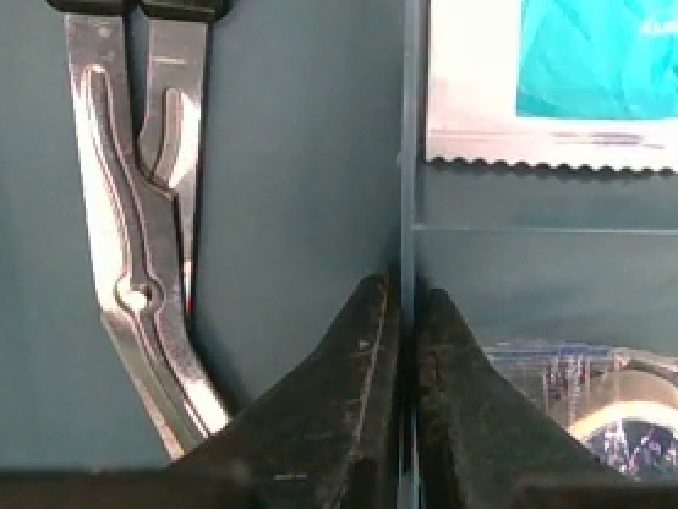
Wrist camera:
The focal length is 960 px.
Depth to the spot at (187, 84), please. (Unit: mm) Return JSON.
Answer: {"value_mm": 142}
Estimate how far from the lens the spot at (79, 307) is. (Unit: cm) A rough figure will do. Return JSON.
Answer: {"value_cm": 16}
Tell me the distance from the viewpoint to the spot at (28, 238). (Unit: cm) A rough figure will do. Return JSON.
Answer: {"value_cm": 16}
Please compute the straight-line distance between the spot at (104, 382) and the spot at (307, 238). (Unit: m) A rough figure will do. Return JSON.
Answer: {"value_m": 0.04}
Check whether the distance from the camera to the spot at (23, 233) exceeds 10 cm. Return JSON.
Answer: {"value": true}
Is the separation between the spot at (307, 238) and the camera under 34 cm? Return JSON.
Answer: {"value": true}
